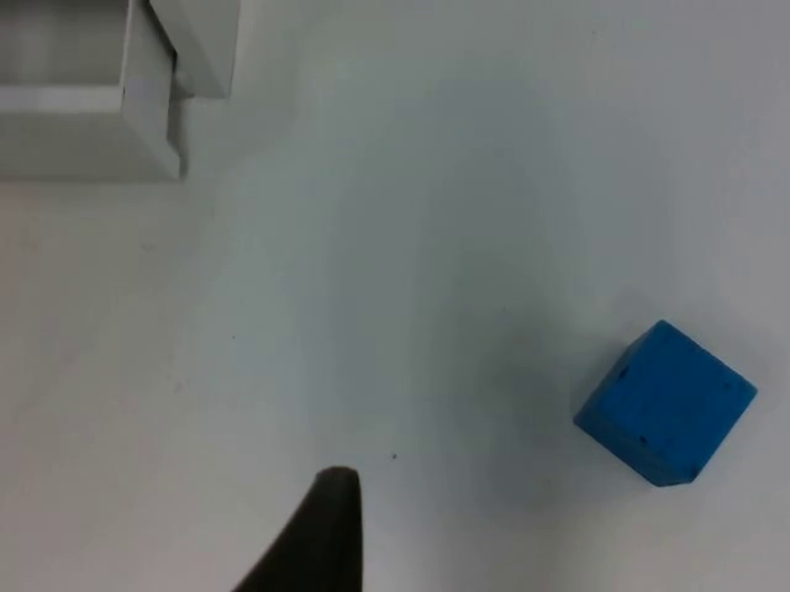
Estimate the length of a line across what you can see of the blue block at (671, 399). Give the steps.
Real size ≈ 6.4 cm
Opposite edges: (623, 461), (708, 352)
Size in pixels = √((708 - 623)² + (461 - 352)²) = 138 px
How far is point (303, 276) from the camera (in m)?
0.385
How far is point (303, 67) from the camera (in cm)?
41.8
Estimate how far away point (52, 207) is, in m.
0.400
